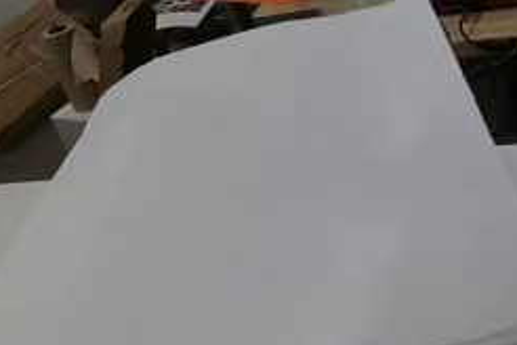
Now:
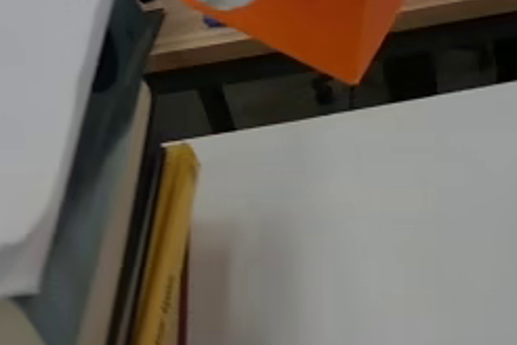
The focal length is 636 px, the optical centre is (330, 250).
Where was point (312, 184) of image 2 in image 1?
out of view
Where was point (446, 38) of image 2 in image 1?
out of view
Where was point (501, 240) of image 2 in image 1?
out of view
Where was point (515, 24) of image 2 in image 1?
out of view
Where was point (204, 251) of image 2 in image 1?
hidden
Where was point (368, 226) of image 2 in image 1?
out of view
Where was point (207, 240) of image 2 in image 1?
hidden
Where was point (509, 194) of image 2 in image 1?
out of view
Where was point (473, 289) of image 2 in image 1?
out of view
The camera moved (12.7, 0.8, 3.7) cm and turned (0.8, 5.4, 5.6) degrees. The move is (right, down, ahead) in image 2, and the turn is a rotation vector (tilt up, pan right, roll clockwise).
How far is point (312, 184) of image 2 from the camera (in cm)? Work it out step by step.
In image 1: out of view, so can't triangulate
Depth: about 45.7 cm
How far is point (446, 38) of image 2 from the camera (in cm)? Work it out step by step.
In image 1: out of view, so can't triangulate
Depth: about 97.0 cm
